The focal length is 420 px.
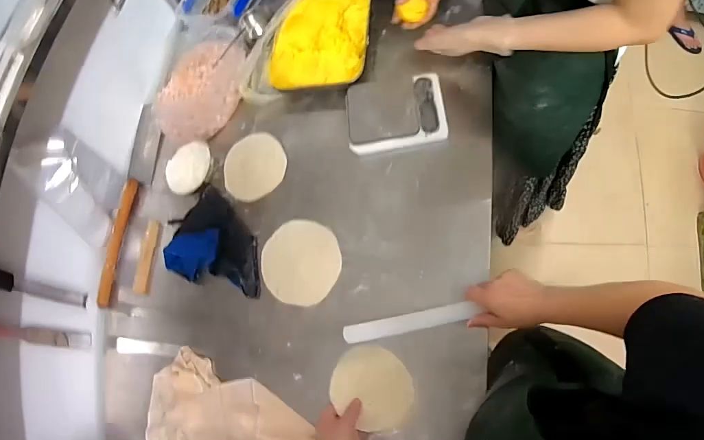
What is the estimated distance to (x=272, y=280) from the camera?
72.4 cm

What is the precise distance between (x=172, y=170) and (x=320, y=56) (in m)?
0.369

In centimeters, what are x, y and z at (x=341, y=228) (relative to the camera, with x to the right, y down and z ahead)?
(-1.8, 1.4, 71.3)

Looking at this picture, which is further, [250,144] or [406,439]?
[250,144]

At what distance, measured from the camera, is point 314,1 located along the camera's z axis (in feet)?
2.616

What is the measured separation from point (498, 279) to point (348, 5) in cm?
62.4

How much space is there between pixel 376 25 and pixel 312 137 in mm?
286

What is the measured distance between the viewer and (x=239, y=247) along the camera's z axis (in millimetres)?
751

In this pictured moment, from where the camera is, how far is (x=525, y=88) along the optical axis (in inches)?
25.19

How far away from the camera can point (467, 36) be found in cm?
56.8

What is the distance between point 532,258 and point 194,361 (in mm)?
1122

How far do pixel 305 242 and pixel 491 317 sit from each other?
0.335 m

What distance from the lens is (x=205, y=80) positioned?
2.714ft

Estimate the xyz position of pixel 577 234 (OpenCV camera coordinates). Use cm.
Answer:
(77.4, 5.9, 131.5)

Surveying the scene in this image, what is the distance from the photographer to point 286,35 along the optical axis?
2.622 ft

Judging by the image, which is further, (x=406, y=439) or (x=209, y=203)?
(x=209, y=203)

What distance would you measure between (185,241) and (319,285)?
0.287 m

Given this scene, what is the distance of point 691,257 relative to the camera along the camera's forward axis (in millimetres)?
1148

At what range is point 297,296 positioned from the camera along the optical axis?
0.703 meters

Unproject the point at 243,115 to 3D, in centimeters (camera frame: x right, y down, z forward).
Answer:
(-23.0, -20.5, 82.8)
